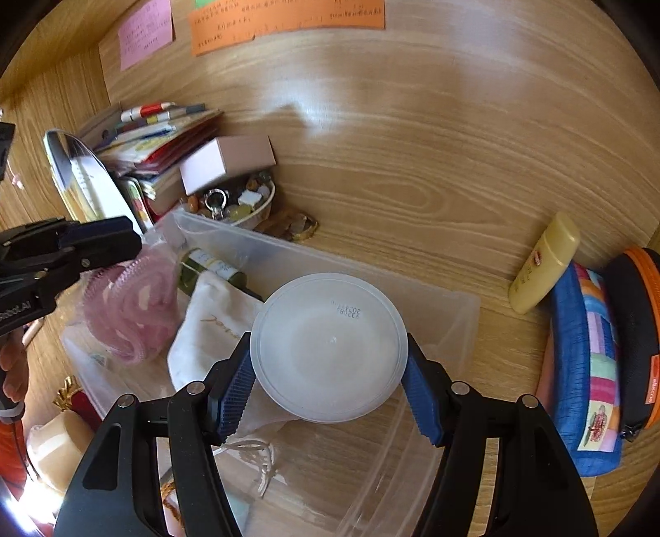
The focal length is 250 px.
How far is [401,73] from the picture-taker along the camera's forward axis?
0.143m

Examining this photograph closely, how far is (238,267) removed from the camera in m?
0.207

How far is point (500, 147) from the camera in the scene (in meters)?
0.149

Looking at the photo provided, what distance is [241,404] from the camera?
0.086m

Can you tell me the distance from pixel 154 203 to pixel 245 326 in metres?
0.179

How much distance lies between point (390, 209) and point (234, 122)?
7.63 inches

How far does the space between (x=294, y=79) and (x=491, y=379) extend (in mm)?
305

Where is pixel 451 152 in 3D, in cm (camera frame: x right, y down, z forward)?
(10.4, -10.0, 17.4)

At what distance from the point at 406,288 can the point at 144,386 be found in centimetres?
22.5

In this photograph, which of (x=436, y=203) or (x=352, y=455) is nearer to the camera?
(x=352, y=455)

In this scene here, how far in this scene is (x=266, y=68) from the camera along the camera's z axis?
0.175 metres

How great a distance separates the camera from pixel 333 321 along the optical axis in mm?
102

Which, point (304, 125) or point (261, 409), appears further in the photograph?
point (304, 125)

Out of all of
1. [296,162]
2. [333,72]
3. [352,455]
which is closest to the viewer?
[352,455]

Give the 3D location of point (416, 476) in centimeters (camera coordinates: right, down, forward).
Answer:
(6.0, 13.5, 12.3)

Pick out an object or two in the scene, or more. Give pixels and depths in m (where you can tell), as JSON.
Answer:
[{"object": "blue patchwork pouch", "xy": [590, 364]}, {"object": "black-and-orange case", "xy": [631, 331]}, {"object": "round white lidded tub", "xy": [330, 343], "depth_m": 0.097}, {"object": "yellow tube", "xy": [545, 264], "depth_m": 0.151}, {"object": "white drawstring pouch", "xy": [210, 326], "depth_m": 0.132}, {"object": "dark green bottle", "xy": [210, 264], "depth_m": 0.187}]

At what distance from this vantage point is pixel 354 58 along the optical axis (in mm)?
147

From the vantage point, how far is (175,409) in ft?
0.200
